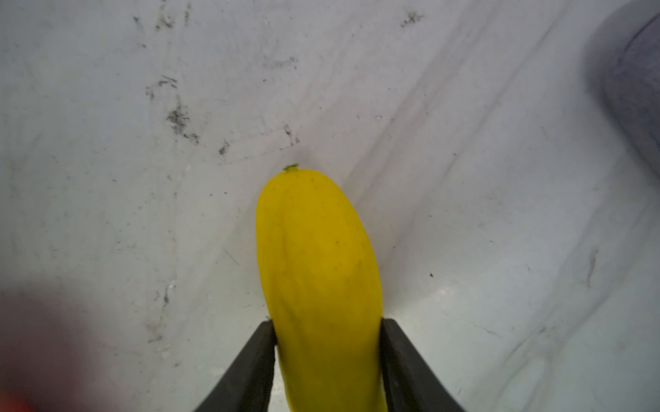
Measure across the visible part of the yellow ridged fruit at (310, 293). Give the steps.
Real size ~ 4.4 cm
Endpoints: (266, 301), (380, 281)
Apparent size = sqrt((380 - 266)**2 + (301 - 281)**2) = 116 px
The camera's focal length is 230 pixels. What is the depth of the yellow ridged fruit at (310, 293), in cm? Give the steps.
Distance from the camera = focal length * real size / apparent size = 230 * 4.4 / 116 = 8.7 cm
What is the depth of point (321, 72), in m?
0.14
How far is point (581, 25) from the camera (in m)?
0.13
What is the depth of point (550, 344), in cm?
12.8
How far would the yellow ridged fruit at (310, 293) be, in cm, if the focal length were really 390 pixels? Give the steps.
Distance from the camera = focal length * real size / apparent size = 390 * 4.4 / 116 = 14.8 cm
